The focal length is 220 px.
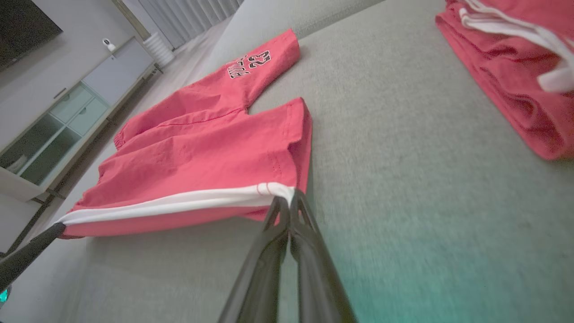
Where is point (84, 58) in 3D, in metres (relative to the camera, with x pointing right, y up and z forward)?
(-2.199, 1.307, 2.286)

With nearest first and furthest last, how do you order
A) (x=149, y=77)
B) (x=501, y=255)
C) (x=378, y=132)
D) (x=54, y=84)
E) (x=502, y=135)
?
(x=501, y=255), (x=502, y=135), (x=378, y=132), (x=54, y=84), (x=149, y=77)

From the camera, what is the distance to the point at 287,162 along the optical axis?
6.05 inches

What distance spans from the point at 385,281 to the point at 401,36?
222mm

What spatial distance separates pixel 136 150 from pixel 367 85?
25.2 centimetres

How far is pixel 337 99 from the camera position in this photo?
7.64 inches

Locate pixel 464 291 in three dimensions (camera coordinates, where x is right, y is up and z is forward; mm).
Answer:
(80, -51, 96)

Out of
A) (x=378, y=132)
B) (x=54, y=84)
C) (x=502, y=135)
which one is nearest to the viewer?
(x=502, y=135)

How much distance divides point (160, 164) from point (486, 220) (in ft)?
0.867

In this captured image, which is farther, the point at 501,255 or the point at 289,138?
the point at 289,138

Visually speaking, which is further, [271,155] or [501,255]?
[271,155]

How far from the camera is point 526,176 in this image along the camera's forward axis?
105mm

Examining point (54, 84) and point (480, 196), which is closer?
point (480, 196)

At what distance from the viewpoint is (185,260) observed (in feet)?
0.589

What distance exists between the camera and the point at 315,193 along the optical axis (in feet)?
0.503

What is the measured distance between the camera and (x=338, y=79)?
0.690 feet

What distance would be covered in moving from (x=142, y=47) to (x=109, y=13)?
69.1 centimetres

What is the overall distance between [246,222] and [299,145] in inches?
2.81

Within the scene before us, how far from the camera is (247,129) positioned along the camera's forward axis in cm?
19.7

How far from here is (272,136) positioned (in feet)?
0.594

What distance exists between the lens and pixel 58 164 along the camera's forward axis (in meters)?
1.733

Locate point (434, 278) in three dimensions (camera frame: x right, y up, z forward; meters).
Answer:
(0.070, -0.048, 0.103)

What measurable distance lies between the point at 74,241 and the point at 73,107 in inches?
90.39
